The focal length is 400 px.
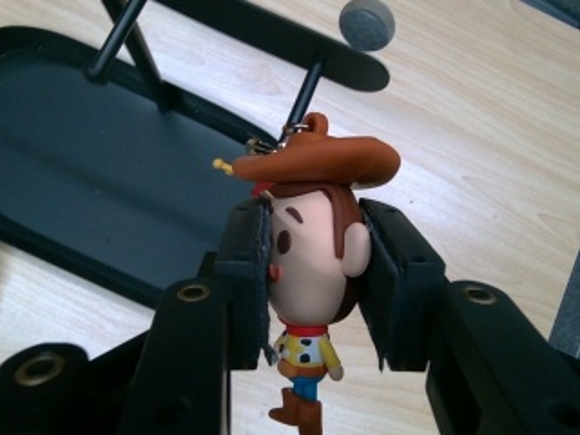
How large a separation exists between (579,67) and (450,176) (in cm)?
16.4

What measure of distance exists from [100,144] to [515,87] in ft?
1.178

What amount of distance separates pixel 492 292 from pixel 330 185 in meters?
0.041

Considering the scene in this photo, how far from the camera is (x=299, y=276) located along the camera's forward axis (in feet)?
0.301

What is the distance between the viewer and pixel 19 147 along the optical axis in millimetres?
299

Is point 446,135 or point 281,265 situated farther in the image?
point 446,135

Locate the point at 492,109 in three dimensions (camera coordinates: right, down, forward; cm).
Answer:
(17.8, -9.5, 35.1)

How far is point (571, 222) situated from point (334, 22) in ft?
0.898

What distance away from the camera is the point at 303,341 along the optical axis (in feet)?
0.307

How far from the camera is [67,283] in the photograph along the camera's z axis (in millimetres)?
299

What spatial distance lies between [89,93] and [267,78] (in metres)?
0.143

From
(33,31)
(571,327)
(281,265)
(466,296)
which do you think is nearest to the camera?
(466,296)

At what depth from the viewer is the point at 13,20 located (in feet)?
1.005

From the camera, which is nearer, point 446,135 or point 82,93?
point 82,93

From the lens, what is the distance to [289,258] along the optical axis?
0.305ft

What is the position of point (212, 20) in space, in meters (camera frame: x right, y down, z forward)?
(-0.064, -0.163, 0.323)

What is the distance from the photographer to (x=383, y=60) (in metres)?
0.341

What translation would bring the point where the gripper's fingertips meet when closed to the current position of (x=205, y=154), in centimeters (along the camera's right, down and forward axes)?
(-7.4, -5.7, 20.3)

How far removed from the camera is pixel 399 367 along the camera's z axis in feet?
0.268

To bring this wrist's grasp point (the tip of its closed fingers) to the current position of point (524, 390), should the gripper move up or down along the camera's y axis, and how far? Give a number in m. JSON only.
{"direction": "down", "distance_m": 0.016}

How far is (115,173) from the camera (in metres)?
0.306

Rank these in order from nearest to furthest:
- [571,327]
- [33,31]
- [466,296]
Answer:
[466,296] → [33,31] → [571,327]

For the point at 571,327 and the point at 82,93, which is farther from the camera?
the point at 571,327

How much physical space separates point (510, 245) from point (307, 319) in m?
0.312

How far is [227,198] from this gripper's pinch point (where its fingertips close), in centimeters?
21.1

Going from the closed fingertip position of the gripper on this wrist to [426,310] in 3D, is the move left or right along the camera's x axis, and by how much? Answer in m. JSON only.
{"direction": "right", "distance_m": 0.021}

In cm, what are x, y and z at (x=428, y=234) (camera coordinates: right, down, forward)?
(11.7, 1.5, 33.5)
